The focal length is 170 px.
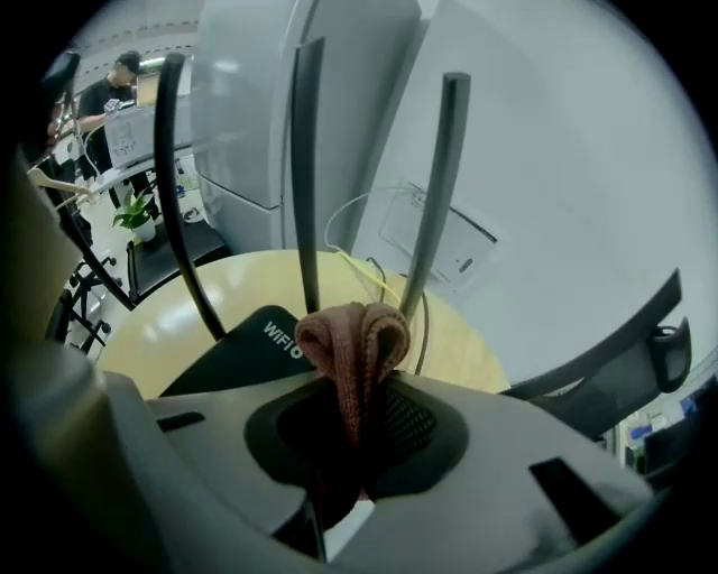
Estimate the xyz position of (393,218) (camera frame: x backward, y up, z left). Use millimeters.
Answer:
(-518, 210, -108)

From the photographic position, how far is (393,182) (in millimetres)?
462

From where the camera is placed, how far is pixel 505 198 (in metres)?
0.30

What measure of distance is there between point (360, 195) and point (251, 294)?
771 millimetres

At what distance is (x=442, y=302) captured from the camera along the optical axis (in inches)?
11.33

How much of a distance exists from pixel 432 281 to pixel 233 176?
2.176 feet

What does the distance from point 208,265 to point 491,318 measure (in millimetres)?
712

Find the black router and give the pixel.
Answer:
(257, 341)

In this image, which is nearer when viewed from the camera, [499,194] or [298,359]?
[298,359]

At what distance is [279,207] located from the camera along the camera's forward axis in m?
0.40

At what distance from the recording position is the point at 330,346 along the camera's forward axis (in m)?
0.09

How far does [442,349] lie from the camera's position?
0.22m

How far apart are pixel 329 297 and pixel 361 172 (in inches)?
27.21

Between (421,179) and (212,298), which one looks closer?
(212,298)

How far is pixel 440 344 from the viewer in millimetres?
226

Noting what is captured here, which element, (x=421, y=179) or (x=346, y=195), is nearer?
(x=421, y=179)

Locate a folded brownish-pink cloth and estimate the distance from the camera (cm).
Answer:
(352, 335), 8.5 cm

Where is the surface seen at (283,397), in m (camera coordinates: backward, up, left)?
(-0.061, -0.049, 0.033)

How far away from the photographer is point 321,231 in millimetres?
681
